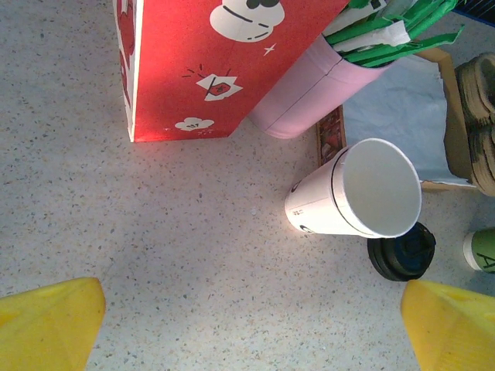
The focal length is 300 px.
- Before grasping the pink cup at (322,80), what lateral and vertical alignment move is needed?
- 6.0 cm right and 3.5 cm up, roughly.
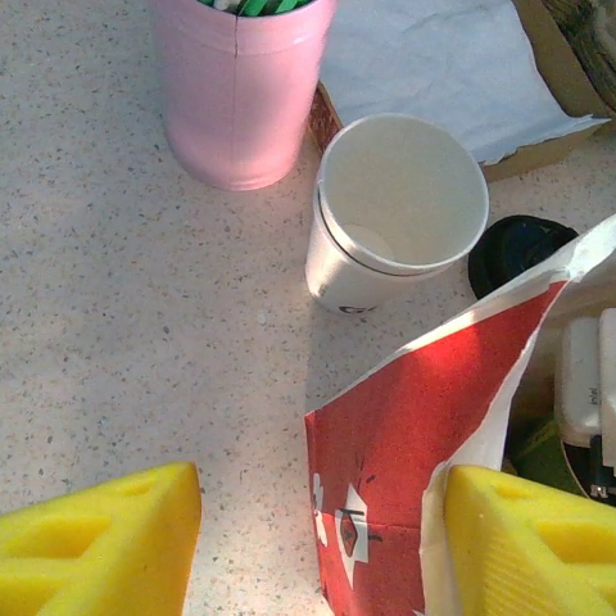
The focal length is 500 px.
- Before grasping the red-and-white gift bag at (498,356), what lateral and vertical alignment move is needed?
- 3.3 cm right and 2.2 cm up, roughly.
